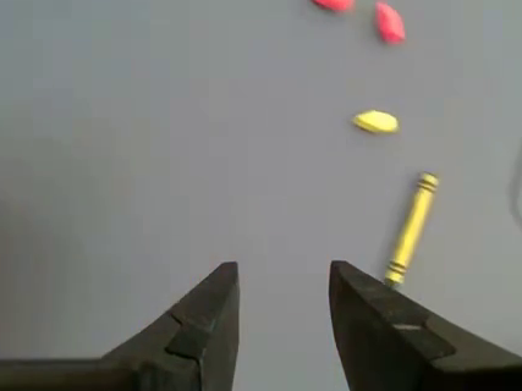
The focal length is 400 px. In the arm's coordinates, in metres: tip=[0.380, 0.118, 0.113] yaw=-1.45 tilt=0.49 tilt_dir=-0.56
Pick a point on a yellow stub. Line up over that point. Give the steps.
Yellow stub: at (374, 121)
Going straight down, the gripper lands at: (198, 253)
Error right in the picture ≈ 0.113 m
Error up in the picture ≈ 0.083 m
Picture right, in the arm's axes = (cos(yaw), sin(yaw)) = (cos(-1.45), sin(-1.45)) = (0.121, -0.993)
Picture up, in the arm's axes = (-sin(yaw), cos(yaw)) = (0.993, 0.121)
Move = error right * picture right + error up * picture up = 0.113 * (0.121, -0.993) + 0.083 * (0.993, 0.121) = (0.096, -0.102) m
Goal = tip + move = (0.380, 0.118) + (0.096, -0.102) = (0.476, 0.016) m
Length of the move = sqrt(0.096^2 + (-0.102)^2) = 0.140 m
Lined up before the move (within 0.02 m)? 0.140 >= 0.02, so no
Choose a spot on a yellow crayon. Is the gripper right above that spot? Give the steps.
Yellow crayon: at (428, 181)
Going straight down, the gripper lands at: (198, 253)
Error right in the picture ≈ 0.164 m
Error up in the picture ≈ 0.048 m
Picture right, in the arm's axes = (cos(yaw), sin(yaw)) = (cos(-1.45), sin(-1.45)) = (0.121, -0.993)
Picture up, in the arm's axes = (-sin(yaw), cos(yaw)) = (0.993, 0.121)
Move = error right * picture right + error up * picture up = 0.164 * (0.121, -0.993) + 0.048 * (0.993, 0.121) = (0.068, -0.157) m
Goal = tip + move = (0.380, 0.118) + (0.068, -0.157) = (0.448, -0.039) m
Length of the move = sqrt(0.068^2 + (-0.157)^2) = 0.171 m
Lined up (within 0.02 m)? 0.171 >= 0.02, so no
